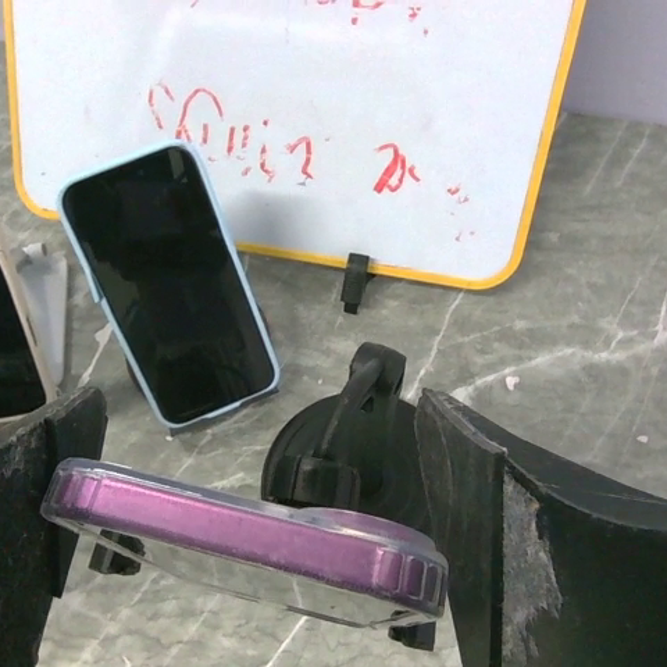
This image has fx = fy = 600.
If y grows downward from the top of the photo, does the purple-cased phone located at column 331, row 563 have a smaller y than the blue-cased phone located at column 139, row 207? No.
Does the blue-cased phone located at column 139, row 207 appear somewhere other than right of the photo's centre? Yes.
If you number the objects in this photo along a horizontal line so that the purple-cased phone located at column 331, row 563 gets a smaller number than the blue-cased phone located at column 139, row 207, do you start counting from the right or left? Right.
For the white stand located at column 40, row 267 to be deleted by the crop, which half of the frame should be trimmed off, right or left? Left.
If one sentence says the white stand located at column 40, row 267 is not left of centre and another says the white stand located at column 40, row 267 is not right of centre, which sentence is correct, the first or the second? The second.
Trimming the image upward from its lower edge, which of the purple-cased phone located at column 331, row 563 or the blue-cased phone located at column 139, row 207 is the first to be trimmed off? The purple-cased phone.
